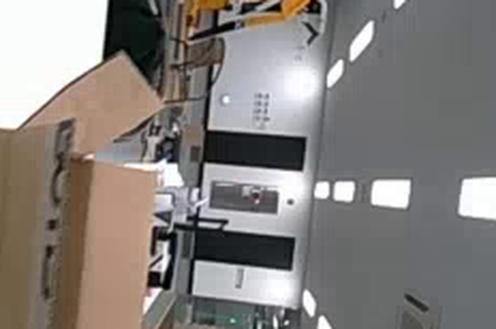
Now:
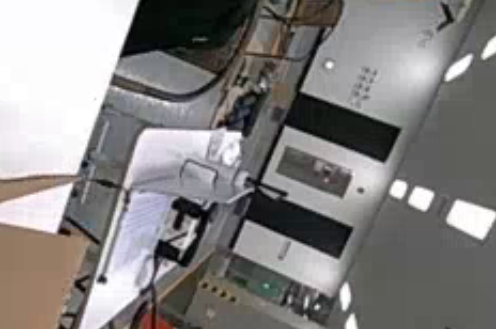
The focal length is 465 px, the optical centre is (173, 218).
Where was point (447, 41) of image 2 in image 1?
[318, 53]
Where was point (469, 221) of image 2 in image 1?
[390, 195]
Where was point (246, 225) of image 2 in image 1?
[197, 265]
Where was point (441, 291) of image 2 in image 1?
[389, 264]
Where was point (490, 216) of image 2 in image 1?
[406, 185]
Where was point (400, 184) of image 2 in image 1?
[322, 185]
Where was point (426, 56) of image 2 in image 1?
[306, 70]
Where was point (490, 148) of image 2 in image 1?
[384, 130]
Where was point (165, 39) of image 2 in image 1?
hidden
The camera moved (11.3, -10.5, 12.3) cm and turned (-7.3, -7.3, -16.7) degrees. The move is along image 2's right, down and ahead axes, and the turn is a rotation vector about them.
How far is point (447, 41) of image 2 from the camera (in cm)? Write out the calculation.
Match in image 1: (318, 53)
Lens distortion: small
With the camera's turn undone = (318, 53) rotated by (7.3, 7.3, 16.7) degrees = (451, 36)
Disparity in y = 36 - 41 = -5 px, too small to triangulate
Estimated depth ≈ 863.5 cm
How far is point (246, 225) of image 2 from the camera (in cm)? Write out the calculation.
Match in image 1: (197, 265)
Lens distortion: small
With the camera's turn undone = (197, 265) rotated by (7.3, 7.3, 16.7) degrees = (250, 220)
Disparity in y = 220 - 225 = -5 px, too small to triangulate
Estimated depth ≈ 998.2 cm
